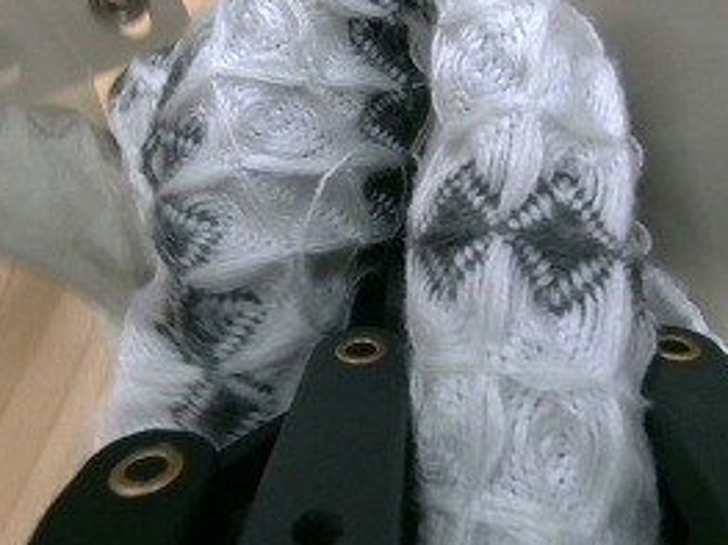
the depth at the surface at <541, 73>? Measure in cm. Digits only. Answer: 7.0
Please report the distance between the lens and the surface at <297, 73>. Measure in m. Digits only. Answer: 0.083
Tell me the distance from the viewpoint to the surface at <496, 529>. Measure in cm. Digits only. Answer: 5.9
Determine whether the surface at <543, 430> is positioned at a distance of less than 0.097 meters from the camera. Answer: Yes
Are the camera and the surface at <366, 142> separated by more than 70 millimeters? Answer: Yes
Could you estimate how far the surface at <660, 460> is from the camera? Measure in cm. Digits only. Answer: 6.5
